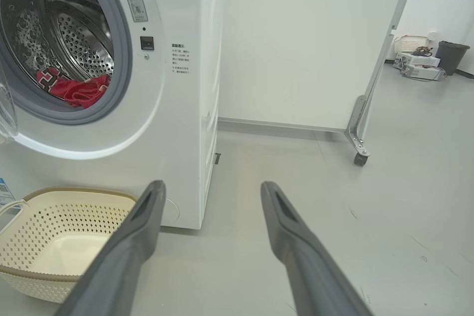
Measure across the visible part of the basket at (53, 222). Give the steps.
Physical size ~ 23.5 cm
Edges: (9, 283), (80, 188)
Size in pixels = sqrt((80 - 9)**2 + (283 - 188)**2) = 119 px
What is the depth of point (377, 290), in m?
0.532
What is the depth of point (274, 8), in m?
0.837
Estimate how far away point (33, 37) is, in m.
0.667
